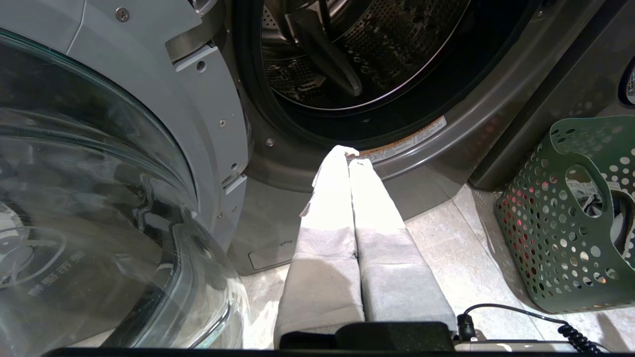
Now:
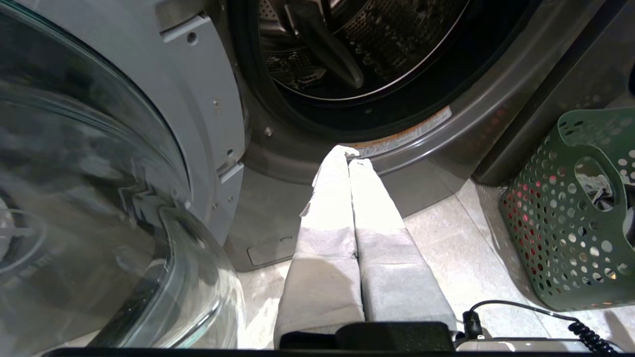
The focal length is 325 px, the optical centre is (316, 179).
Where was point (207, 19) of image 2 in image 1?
[215, 48]
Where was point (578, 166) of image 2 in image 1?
[570, 172]
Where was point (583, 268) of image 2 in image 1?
[574, 272]
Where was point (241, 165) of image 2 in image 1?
[244, 177]
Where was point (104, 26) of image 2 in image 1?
[123, 59]
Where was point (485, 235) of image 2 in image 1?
[481, 239]
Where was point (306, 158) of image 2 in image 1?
[305, 166]
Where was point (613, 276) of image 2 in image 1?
[602, 281]
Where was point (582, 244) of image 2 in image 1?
[573, 248]
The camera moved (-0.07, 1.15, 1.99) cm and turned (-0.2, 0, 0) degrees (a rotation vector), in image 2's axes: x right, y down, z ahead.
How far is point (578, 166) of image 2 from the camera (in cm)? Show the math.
In image 1: (570, 172)
Lens distortion: small
With the camera's turn undone = (570, 172) rotated by (0.2, 0, 0) degrees = (570, 171)
Shift in x = 570 - 578 = -8 px, too small to triangulate
Depth ≈ 60.3 cm
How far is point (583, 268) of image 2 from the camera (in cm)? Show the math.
In image 1: (574, 272)
Lens distortion: small
With the camera's turn undone = (574, 272) rotated by (0.2, 0, 0) degrees = (574, 271)
Shift in x = 574 - 583 = -9 px, too small to triangulate
Depth ≈ 60.0 cm
